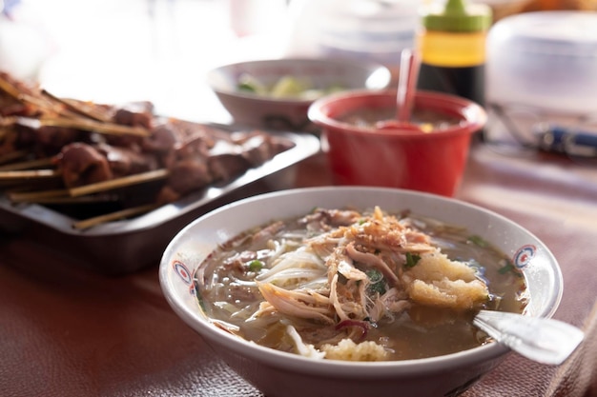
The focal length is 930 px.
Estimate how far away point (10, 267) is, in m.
0.593
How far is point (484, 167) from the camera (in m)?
0.773
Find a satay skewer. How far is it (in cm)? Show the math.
Position in the image: (93, 126)
Edges: (32, 119), (150, 132)
Size in pixels = sqrt((150 - 32)^2 + (132 - 119)^2) = 119 px
Actual size ≈ 8.2 cm
Distance = focal length * actual size / size in pixels = 930 * 8.2 / 119 = 64.1 cm
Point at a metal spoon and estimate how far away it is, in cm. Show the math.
Position in the image: (531, 335)
Edges: (473, 320), (576, 347)
Size in pixels = sqrt((576 - 473)^2 + (347 - 320)^2) = 106 px
Actual size ≈ 4.6 cm
Distance = focal length * actual size / size in pixels = 930 * 4.6 / 106 = 40.4 cm
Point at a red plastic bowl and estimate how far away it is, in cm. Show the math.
Position in the image: (398, 146)
Edges: (321, 136), (468, 148)
Size in pixels = sqrt((468 - 321)^2 + (148 - 136)^2) = 147 px
Actual size ≈ 10.3 cm
Distance = focal length * actual size / size in pixels = 930 * 10.3 / 147 = 65.2 cm
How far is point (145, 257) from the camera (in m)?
0.579
